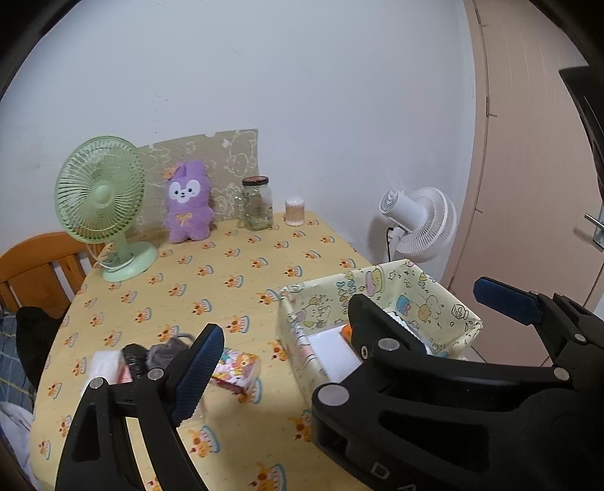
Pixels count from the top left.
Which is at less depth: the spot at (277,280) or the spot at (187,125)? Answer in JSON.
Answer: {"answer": "spot at (277,280)"}
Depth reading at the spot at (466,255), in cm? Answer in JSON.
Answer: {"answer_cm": 103.1}
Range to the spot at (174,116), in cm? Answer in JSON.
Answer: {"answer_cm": 47.5}
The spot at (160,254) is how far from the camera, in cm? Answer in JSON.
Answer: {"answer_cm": 51.8}
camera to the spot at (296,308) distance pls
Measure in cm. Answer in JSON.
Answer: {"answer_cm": 27.1}
